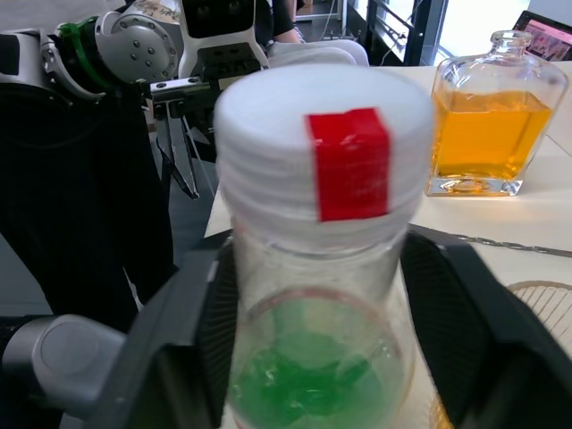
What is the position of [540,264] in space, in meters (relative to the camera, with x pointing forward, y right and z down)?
(0.279, 0.203, 0.044)

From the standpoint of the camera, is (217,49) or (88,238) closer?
(217,49)

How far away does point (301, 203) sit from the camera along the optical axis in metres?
0.06

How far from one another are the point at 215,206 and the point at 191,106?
0.12 meters

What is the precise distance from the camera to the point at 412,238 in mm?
83

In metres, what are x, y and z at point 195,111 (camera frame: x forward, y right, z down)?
(0.213, -0.056, -0.060)

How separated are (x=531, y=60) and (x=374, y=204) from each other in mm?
320

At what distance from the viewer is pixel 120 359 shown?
56mm

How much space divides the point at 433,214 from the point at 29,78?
1.199ft

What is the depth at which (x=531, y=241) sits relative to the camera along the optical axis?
0.982 ft

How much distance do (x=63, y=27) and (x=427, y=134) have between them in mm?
318

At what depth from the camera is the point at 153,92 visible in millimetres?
195

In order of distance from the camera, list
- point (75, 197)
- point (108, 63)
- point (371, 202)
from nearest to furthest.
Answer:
point (371, 202) → point (108, 63) → point (75, 197)

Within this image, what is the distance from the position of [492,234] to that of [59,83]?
39.2cm

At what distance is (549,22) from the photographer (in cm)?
83.5

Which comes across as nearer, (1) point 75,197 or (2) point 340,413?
(2) point 340,413

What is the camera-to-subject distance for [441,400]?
71 millimetres

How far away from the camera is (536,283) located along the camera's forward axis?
145mm

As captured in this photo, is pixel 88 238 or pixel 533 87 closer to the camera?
pixel 533 87

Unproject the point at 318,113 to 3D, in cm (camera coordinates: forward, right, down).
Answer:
(6.2, 0.5, -1.7)

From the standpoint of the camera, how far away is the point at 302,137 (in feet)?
0.19

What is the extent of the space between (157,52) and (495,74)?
0.902 ft

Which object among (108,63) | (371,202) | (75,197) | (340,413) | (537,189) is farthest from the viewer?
(75,197)
